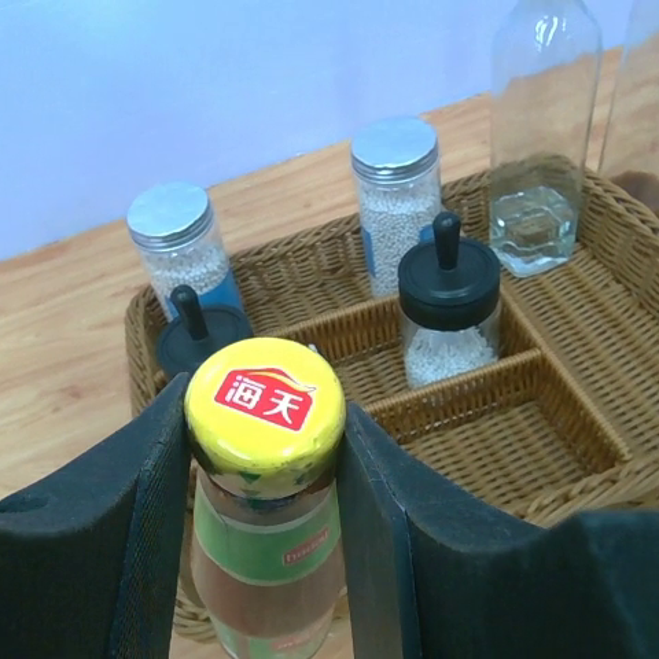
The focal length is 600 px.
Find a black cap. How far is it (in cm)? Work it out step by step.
Pixel: (448, 271)
Edges: (416, 322), (482, 243)
Apparent span = √((482 - 416)² + (322 - 243)²) = 103 px
Physical span ≈ 6.6 cm
Distance = focal length · physical span / apparent span = 600 · 6.6 / 103 = 38.4 cm
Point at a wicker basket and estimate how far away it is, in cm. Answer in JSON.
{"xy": [650, 385], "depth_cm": 40.1}
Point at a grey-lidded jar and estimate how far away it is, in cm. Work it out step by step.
Pixel: (394, 143)
Edges: (360, 210), (441, 201)
Apparent span = √((441 - 360)² + (210 - 201)²) = 81 px
Physical span ≈ 5.6 cm
Distance = focal length · physical span / apparent span = 600 · 5.6 / 81 = 41.5 cm
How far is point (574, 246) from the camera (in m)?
0.498
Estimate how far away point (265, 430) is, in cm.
11.5
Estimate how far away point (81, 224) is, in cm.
67.9
